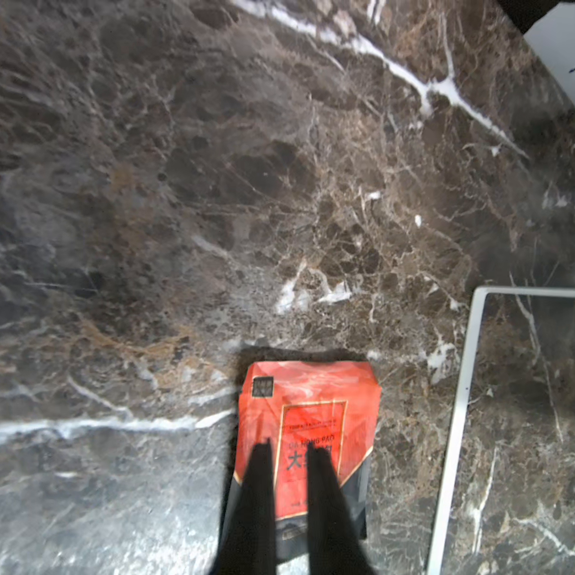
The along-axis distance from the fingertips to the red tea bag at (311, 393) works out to 5 cm.
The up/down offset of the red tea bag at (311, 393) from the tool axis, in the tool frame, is 3 cm down.
